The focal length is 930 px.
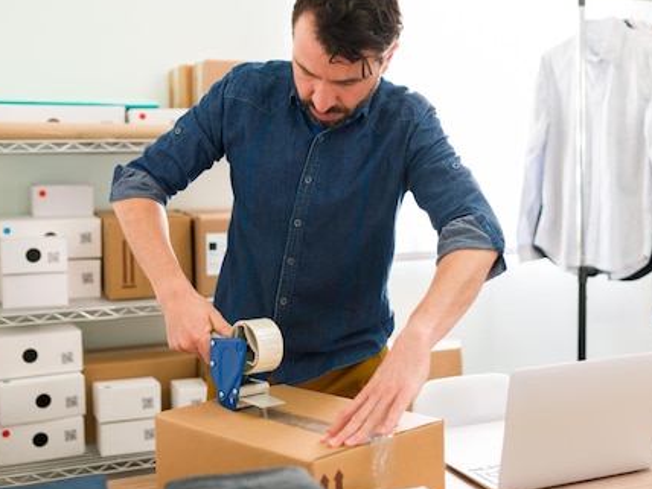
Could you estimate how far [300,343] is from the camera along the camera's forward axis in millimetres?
1699

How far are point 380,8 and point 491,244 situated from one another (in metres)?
0.42

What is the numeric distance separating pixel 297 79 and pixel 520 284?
2.54m

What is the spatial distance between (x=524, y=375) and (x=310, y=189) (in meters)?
0.52

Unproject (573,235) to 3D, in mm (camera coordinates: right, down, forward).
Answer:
(889, -33, 3310)

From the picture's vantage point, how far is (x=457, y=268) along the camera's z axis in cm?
148

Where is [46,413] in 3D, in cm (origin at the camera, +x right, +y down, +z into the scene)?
(-82, 50, 282)

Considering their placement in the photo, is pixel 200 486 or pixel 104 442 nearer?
pixel 200 486

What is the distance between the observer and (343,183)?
1.68 metres

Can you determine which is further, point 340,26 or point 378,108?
point 378,108

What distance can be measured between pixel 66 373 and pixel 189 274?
0.47 m

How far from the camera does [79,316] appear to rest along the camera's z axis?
9.44 feet

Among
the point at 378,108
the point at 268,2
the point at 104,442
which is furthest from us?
the point at 268,2

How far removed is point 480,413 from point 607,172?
1.41m

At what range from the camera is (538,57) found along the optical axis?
380 centimetres

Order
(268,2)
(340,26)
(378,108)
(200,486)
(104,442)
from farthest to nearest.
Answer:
(268,2) → (104,442) → (378,108) → (340,26) → (200,486)

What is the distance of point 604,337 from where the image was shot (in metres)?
4.06

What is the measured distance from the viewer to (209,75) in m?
2.98

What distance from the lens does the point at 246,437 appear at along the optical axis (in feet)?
4.07

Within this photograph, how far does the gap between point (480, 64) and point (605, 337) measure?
134 centimetres

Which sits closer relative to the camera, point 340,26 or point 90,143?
point 340,26

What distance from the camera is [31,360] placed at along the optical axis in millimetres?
2812

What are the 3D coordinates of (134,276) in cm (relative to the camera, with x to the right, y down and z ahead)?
(-59, 10, 292)
